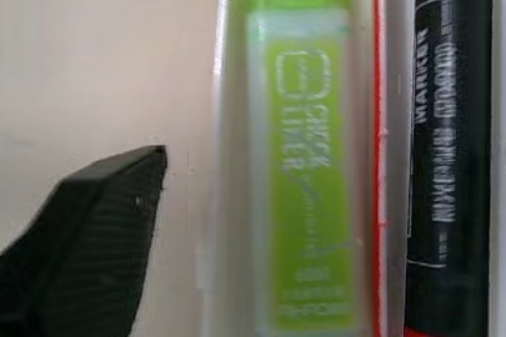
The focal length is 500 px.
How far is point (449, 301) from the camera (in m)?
0.11
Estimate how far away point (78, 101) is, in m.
0.14
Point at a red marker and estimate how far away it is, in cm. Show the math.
Pixel: (450, 167)
Endpoints: (411, 171), (488, 172)
Apparent span = sqrt((488 - 411)^2 + (172 - 171)^2) = 77 px
Actual span ≈ 1.8 cm
Distance = focal length * actual span / apparent span = 500 * 1.8 / 77 = 11.7 cm
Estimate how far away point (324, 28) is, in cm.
12.1
